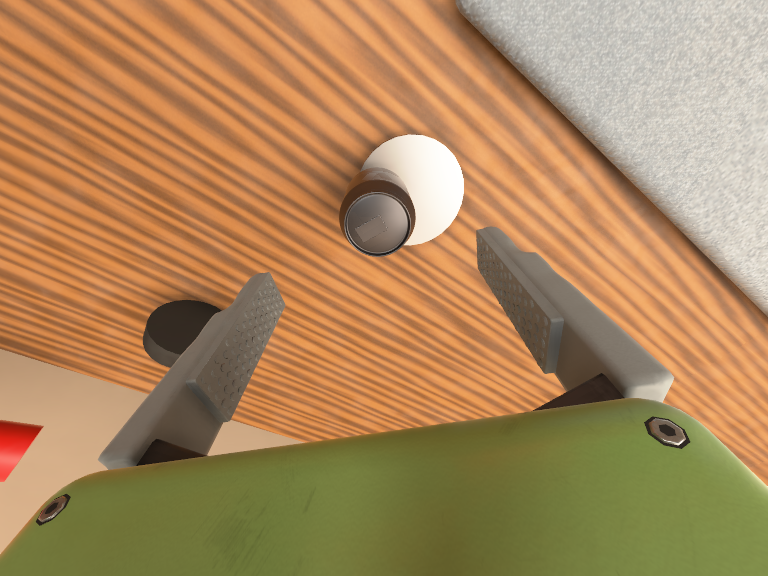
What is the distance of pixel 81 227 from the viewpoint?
1.063 feet

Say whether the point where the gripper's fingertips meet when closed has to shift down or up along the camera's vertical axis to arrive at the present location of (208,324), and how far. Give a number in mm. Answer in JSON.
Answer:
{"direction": "down", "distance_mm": 24}

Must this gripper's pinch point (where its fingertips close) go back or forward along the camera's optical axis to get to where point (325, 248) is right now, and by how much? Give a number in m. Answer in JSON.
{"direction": "forward", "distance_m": 0.200}

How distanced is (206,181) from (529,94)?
13.22 inches

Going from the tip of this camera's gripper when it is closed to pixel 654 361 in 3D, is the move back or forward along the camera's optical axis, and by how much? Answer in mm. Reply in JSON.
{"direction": "back", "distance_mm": 86}

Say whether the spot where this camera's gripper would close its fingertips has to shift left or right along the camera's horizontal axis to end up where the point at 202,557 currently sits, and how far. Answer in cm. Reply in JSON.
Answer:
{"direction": "left", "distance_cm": 1.8}

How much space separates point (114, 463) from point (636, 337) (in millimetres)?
586

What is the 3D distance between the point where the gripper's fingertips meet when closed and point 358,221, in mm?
96

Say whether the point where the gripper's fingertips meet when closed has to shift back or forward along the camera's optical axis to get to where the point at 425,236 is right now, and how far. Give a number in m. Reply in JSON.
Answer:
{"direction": "forward", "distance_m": 0.184}

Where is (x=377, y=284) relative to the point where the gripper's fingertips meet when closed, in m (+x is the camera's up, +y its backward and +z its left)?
(-0.004, -0.229, 0.003)

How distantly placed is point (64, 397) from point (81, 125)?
0.651 metres

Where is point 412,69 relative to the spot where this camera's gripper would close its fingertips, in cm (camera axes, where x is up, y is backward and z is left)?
(18.8, -11.0, -3.1)

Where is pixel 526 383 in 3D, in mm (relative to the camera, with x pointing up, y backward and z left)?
(-164, -487, -245)

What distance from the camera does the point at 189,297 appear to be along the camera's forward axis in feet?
1.238

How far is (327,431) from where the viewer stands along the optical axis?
545 millimetres

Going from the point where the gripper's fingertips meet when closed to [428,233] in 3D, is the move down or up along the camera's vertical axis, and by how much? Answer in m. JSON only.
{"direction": "up", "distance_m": 0.054}

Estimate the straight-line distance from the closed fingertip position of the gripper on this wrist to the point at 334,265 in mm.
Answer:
221

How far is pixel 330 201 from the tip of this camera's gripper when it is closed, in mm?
199

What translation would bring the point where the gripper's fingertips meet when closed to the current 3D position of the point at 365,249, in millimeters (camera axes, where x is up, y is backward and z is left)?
(24, -97, 11)

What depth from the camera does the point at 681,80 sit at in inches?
9.55
